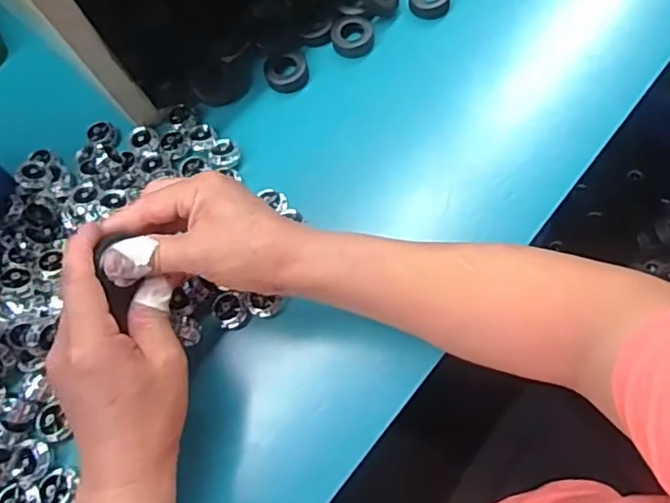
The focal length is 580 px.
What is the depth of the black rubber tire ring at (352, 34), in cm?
50.8
